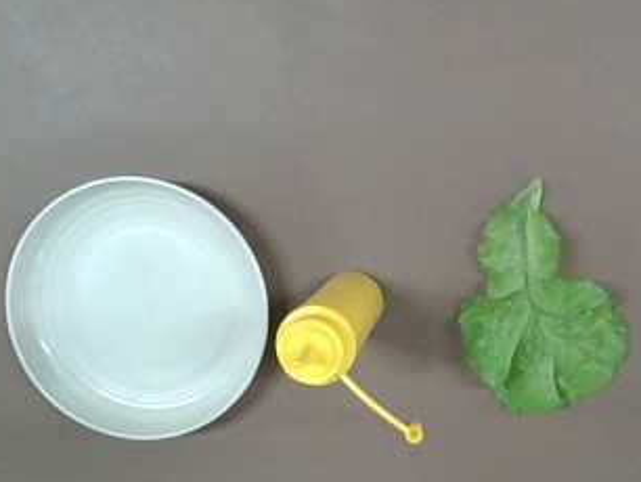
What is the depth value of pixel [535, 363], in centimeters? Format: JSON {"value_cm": 57.7}
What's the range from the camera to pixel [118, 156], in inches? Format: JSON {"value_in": 25.2}
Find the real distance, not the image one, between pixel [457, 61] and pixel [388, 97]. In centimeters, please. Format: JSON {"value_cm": 5.7}
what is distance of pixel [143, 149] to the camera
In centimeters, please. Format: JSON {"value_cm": 63.6}
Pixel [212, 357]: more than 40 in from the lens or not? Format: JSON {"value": false}
